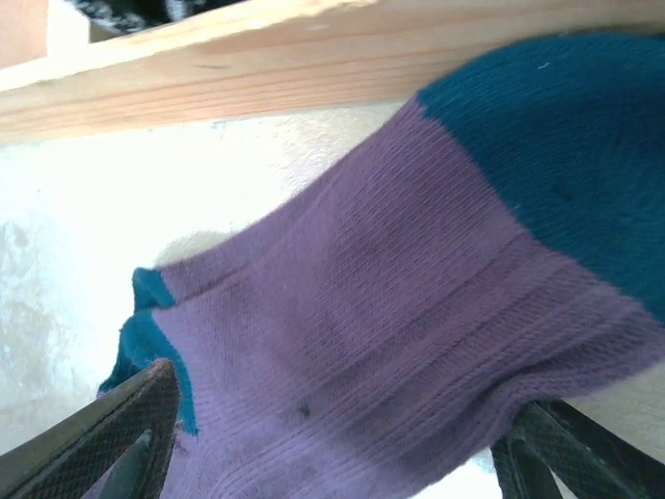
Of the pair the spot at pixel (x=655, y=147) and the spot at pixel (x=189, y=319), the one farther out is the spot at pixel (x=189, y=319).
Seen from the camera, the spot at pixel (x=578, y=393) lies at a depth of 8 centimetres.
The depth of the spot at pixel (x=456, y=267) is 10 centimetres.
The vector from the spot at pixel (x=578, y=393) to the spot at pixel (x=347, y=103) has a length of 9 centimetres.
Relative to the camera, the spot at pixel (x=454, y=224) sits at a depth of 10 centimetres.
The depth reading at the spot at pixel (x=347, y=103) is 11 centimetres.
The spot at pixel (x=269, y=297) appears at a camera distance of 13 centimetres.
